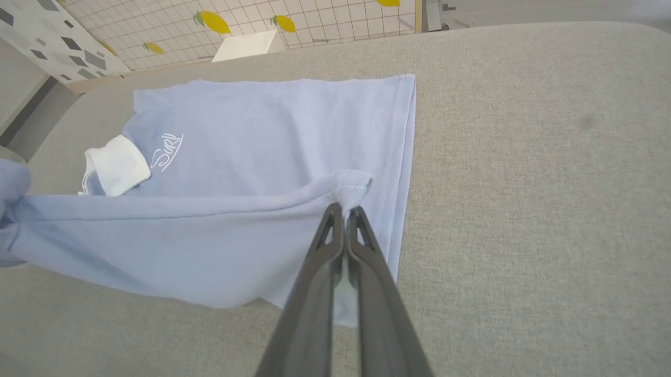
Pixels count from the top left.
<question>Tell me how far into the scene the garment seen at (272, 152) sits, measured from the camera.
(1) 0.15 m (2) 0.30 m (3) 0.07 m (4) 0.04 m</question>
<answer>2</answer>
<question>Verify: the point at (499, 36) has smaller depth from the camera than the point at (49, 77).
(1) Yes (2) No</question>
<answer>1</answer>
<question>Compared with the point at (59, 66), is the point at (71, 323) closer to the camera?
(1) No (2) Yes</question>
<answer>2</answer>
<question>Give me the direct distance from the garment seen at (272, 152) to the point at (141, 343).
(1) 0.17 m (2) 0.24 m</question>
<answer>2</answer>
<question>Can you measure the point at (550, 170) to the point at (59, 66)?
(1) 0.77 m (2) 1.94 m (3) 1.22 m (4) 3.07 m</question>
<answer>2</answer>
